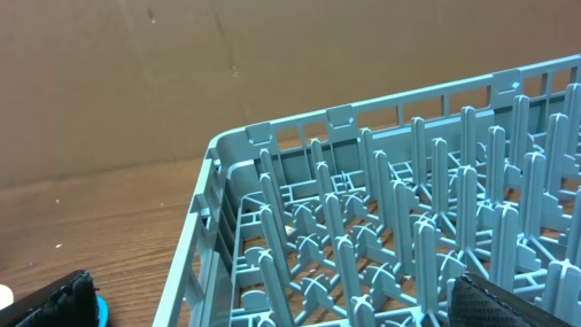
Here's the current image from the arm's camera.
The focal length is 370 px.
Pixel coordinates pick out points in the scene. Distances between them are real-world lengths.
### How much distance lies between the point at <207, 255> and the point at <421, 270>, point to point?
Roughly 0.158 metres.

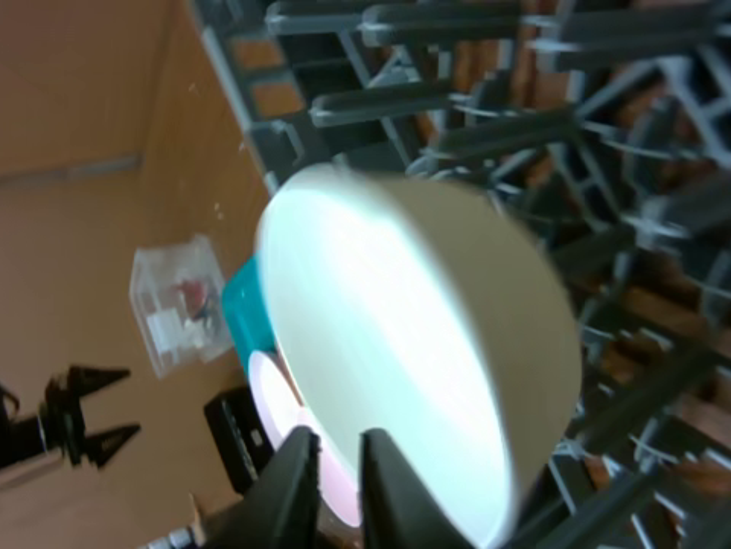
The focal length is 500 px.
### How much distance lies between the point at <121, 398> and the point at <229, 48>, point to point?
Roughly 0.906 metres.

